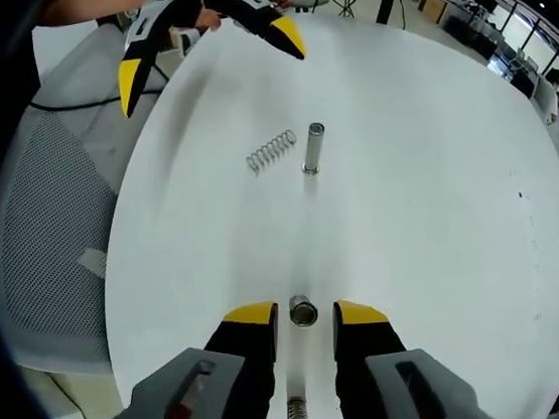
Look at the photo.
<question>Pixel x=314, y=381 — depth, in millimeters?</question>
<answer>133 mm.</answer>
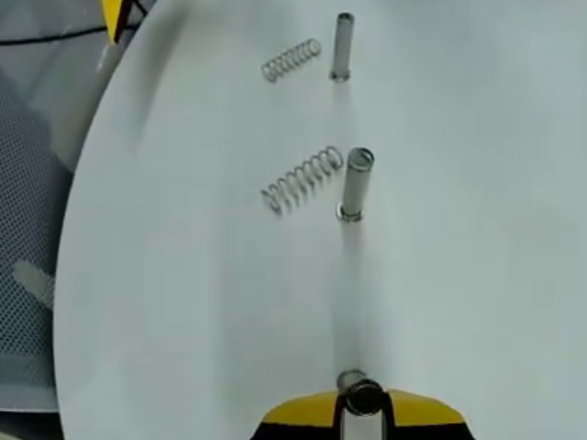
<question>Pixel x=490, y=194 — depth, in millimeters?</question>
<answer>188 mm.</answer>
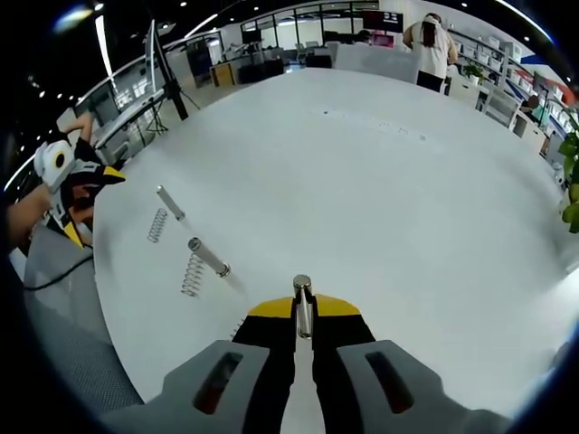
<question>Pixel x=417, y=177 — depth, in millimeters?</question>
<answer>237 mm.</answer>
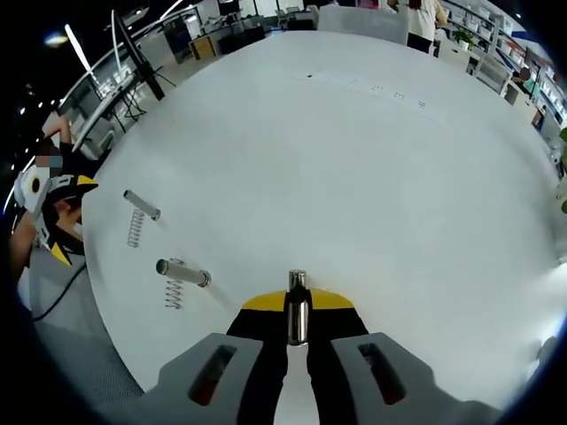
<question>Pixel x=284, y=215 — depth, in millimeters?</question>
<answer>171 mm.</answer>
